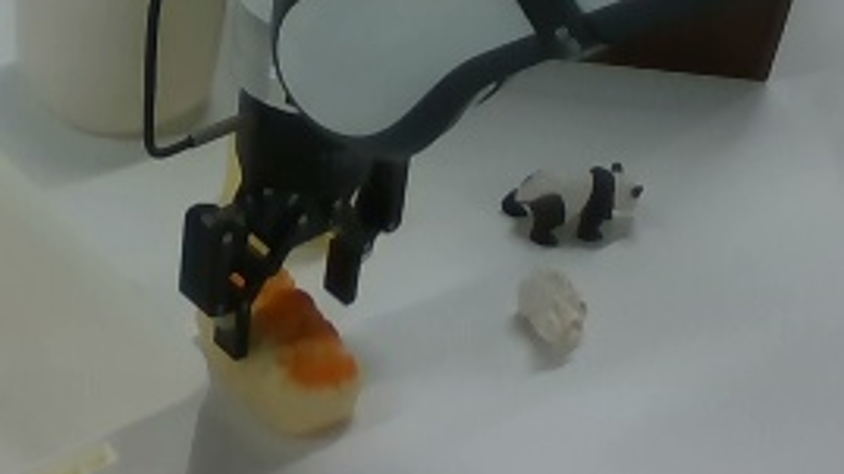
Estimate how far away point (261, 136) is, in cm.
97.7
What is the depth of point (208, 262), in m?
0.995
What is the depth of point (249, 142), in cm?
98.8
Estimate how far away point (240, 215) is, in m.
0.998
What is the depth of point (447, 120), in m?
0.794
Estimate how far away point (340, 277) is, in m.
1.098
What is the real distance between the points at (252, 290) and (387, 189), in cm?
10.0
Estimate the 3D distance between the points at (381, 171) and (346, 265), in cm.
6.6
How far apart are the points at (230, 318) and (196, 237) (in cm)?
6.2
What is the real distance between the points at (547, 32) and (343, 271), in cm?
37.5
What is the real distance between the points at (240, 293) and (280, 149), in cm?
9.5
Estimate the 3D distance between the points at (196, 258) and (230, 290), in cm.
3.3
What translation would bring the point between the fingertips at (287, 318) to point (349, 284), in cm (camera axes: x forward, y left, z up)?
1.0, -3.6, 1.8
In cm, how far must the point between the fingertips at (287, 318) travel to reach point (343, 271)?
4.3
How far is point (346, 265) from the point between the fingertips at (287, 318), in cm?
4.5
